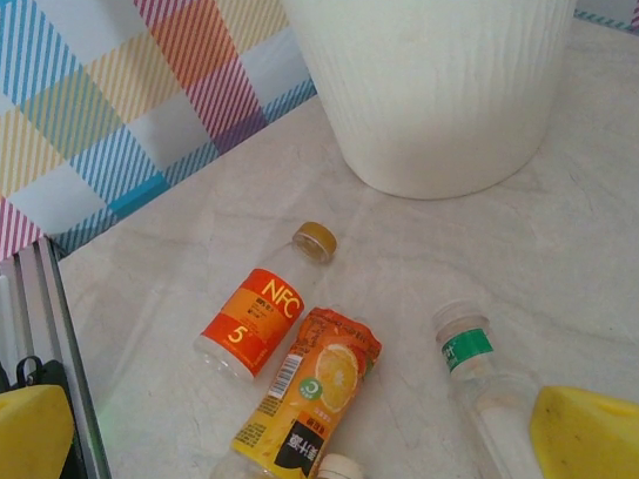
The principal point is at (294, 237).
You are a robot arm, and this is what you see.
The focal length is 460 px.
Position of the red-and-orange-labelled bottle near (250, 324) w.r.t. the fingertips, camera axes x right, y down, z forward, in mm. (-36, 35, 277)
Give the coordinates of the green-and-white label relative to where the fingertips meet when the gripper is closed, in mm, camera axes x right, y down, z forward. (120, 37, 224)
